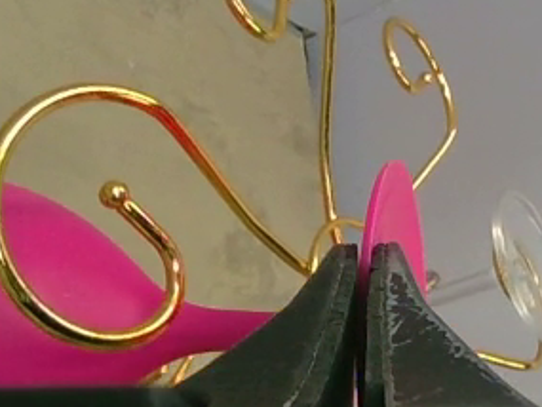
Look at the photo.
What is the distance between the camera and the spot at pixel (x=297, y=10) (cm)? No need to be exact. Maybe 92 cm.
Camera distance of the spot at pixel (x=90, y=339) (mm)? The camera is 160 mm from the spot at pixel (x=90, y=339).
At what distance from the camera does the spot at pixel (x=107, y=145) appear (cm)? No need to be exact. Looks like 62 cm.
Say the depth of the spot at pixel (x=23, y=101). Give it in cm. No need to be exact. 57 cm from the camera.
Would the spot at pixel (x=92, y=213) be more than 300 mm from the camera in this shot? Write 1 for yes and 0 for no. 1
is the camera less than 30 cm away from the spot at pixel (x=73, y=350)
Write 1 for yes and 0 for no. 1
